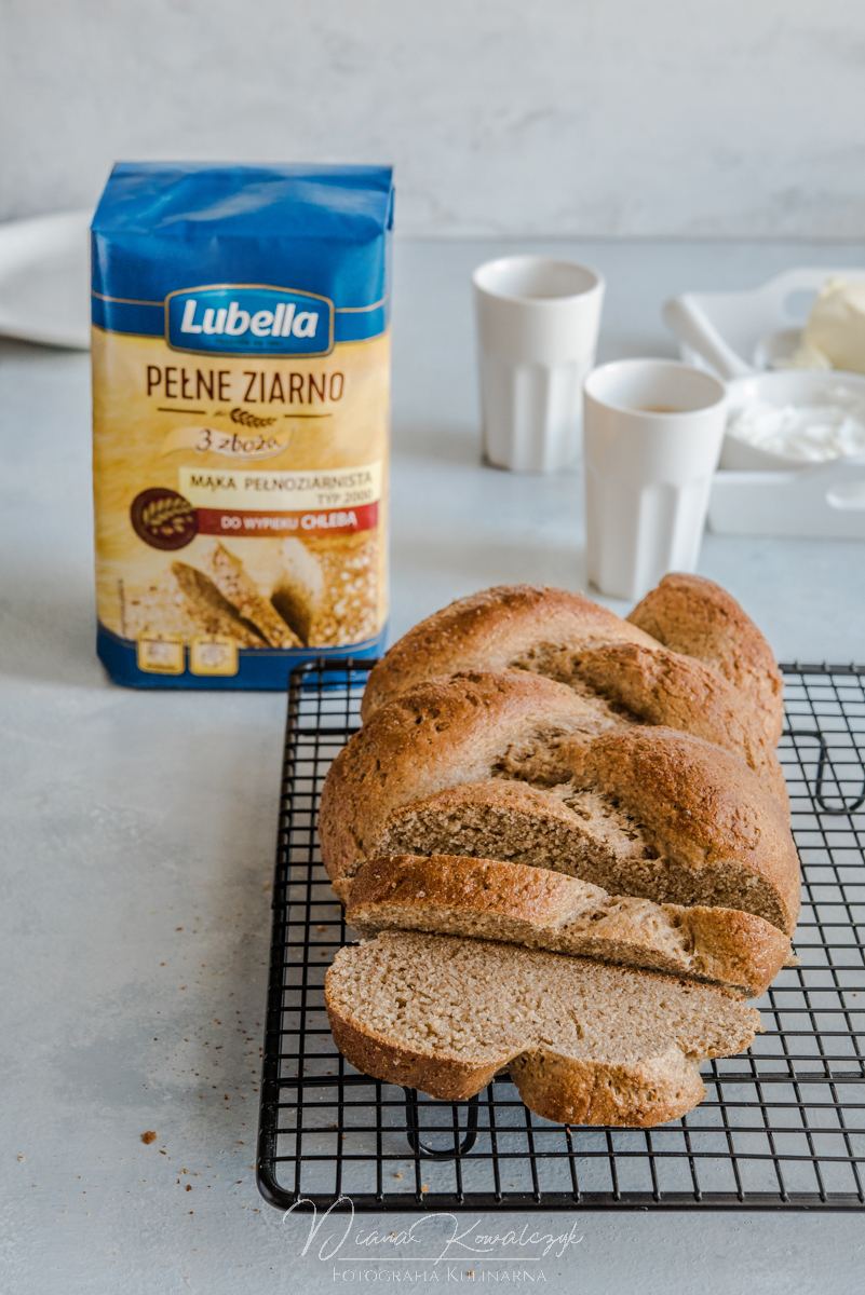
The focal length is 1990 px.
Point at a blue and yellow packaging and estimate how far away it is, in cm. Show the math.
Position in the image: (240, 420)
Edge pixels: (232, 684), (247, 167)
Apparent size = sqrt((247 - 232)**2 + (684 - 167)**2) = 517 px
Real size ~ 18.8 cm
Distance = focal length * real size / apparent size = 1990 * 18.8 / 517 = 72.4 cm
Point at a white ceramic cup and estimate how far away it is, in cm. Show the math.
Position in the image: (649, 468)
Edge pixels: (631, 596), (664, 360)
Apparent size = sqrt((664 - 631)**2 + (596 - 360)**2) = 238 px
Real size ~ 9.9 cm
Distance = focal length * real size / apparent size = 1990 * 9.9 / 238 = 82.8 cm
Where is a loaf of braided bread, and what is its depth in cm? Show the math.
Position in the image: (540, 805)
Edge pixels: (467, 1093), (668, 576)
Apparent size = sqrt((668 - 467)**2 + (1093 - 576)**2) = 555 px
Real size ~ 16.4 cm
Distance = focal length * real size / apparent size = 1990 * 16.4 / 555 = 58.8 cm
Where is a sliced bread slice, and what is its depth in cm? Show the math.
Position in the image: (564, 917)
Edge pixels: (353, 882), (788, 956)
Apparent size = sqrt((788 - 353)**2 + (956 - 882)**2) = 441 px
Real size ~ 12.6 cm
Distance = focal length * real size / apparent size = 1990 * 12.6 / 441 = 56.9 cm
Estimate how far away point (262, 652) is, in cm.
76.2
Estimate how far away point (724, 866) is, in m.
0.58
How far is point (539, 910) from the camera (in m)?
0.56
